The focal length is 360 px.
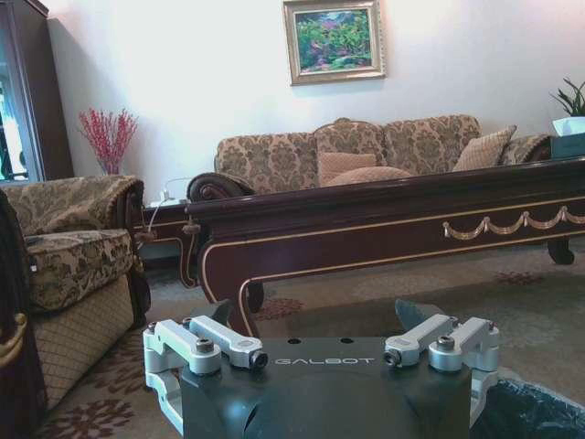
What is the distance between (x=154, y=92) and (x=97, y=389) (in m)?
2.428

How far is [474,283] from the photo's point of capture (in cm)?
163.6

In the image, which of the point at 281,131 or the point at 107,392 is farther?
the point at 281,131

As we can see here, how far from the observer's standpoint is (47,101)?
2.611 metres

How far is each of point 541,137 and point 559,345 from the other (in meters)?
1.627

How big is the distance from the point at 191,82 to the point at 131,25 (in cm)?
62.9

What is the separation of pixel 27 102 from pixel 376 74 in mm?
2594

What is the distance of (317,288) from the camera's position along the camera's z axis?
6.090 ft

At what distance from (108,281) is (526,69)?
362.8cm

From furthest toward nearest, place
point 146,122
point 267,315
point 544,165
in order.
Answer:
1. point 146,122
2. point 267,315
3. point 544,165

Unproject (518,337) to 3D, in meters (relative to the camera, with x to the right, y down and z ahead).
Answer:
(0.672, 0.340, 1.070)

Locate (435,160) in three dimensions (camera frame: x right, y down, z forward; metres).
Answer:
(1.080, -0.489, 2.744)

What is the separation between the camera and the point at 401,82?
3.043 m

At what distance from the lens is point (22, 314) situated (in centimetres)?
79.8

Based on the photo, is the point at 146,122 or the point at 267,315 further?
the point at 146,122

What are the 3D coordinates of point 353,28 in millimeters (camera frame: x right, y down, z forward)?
(489, -1620, 2962)

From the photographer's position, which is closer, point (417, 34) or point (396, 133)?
point (396, 133)

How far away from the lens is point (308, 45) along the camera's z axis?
2.942m

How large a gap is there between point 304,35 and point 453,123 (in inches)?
54.90

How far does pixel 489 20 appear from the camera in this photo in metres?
3.070

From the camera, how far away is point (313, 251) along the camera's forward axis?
34.92 inches

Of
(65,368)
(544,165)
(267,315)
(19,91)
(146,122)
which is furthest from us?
(146,122)

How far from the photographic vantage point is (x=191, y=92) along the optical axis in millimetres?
2891
